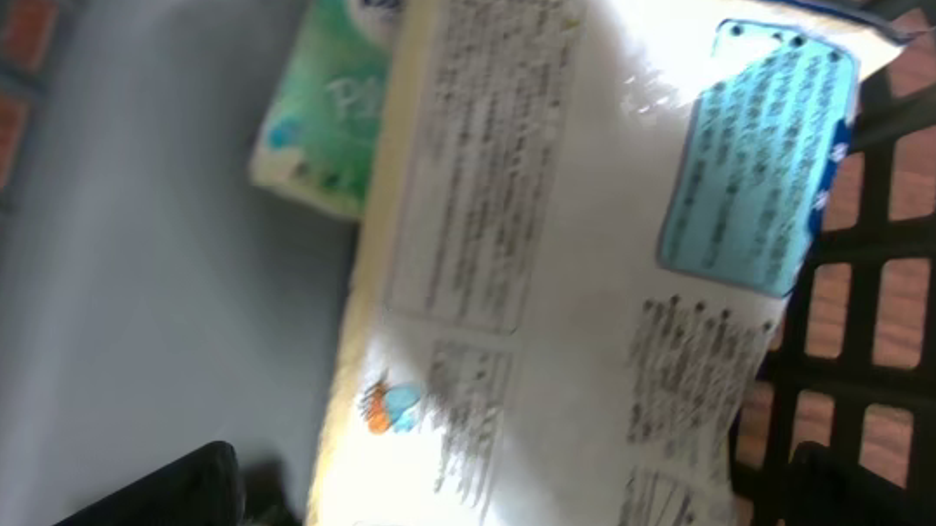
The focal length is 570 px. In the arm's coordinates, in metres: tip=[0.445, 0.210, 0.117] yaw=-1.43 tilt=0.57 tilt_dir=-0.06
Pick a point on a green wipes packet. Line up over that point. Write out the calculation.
Green wipes packet: at (313, 155)
Going straight down, the gripper lands at: (480, 431)
Error right in the image ≈ -0.047 m
Error up in the image ≈ 0.074 m
Image right, in the arm's axes = (cos(yaw), sin(yaw)) = (cos(-1.43), sin(-1.43)) = (0.140, -0.990)
Image up, in the arm's axes = (-sin(yaw), cos(yaw)) = (0.990, 0.140)
Move = error right × image right + error up × image up = -0.047 × (0.140, -0.990) + 0.074 × (0.990, 0.140) = (0.067, 0.057) m
Target = tip + move = (0.445, 0.210) + (0.067, 0.057) = (0.512, 0.267) m
Length of the move = √(0.067² + 0.057²) = 0.088 m
Lined up to begin with (within 0.02 m)? 0.088 ≥ 0.02, so no
